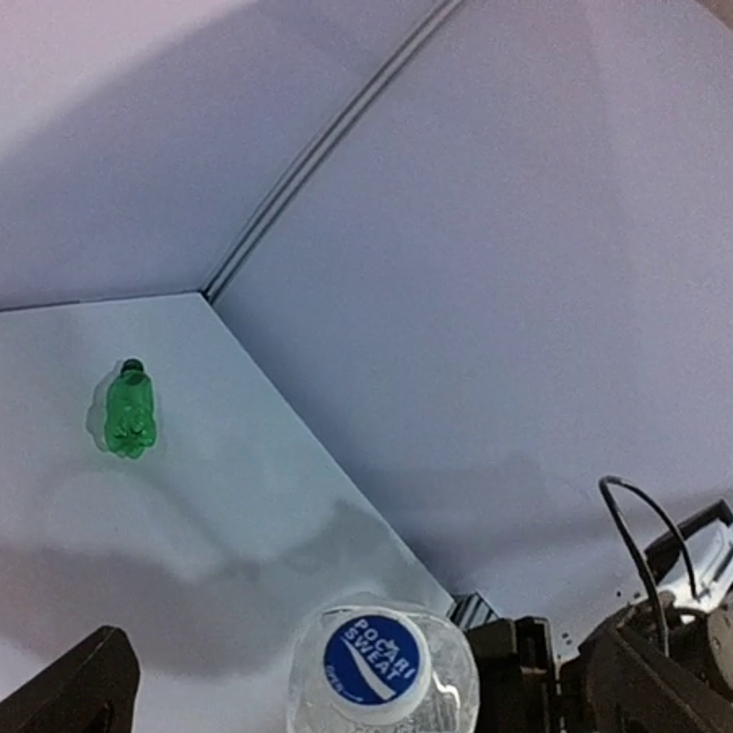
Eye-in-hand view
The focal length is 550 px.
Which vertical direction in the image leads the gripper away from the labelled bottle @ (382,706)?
up
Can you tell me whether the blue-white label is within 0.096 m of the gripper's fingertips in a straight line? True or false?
true
